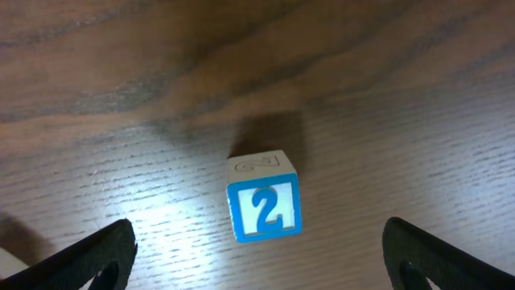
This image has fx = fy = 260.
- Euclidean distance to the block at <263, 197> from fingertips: 0.02 m
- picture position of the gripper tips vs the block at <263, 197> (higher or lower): lower
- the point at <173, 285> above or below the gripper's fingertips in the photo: below
